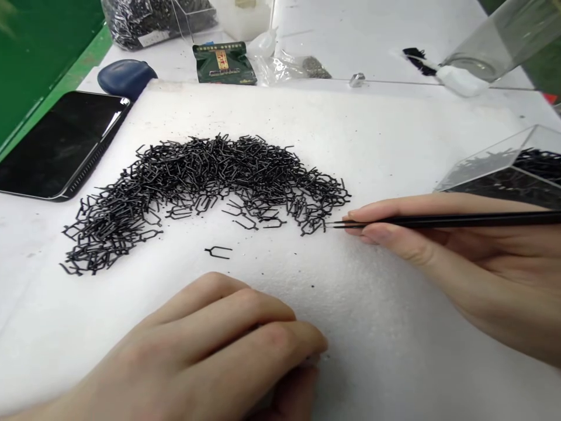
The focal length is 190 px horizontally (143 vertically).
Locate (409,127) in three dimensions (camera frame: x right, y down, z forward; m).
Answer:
(0.128, -0.112, 0.211)

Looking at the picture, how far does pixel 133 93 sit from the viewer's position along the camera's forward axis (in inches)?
7.15

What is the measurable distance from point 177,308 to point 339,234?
0.394 ft

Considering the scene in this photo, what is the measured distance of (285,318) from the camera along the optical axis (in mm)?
101

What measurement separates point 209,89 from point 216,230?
214 millimetres

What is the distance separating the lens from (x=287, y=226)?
0.145 metres

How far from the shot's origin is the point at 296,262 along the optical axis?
0.136m

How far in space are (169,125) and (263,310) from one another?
0.710ft

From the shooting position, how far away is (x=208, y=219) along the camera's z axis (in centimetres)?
13.7

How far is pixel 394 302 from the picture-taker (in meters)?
0.136

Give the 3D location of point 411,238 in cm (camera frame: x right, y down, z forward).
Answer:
(6.7, 1.9, 10.8)

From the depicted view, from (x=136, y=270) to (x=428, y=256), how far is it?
174 mm

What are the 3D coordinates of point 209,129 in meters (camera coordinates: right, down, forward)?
(-0.070, -0.105, 0.174)

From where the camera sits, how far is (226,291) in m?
0.093

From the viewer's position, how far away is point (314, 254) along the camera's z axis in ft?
0.459

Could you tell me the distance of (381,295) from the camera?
0.447 feet

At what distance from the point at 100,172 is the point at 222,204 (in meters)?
0.113

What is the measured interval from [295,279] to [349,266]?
0.041 m
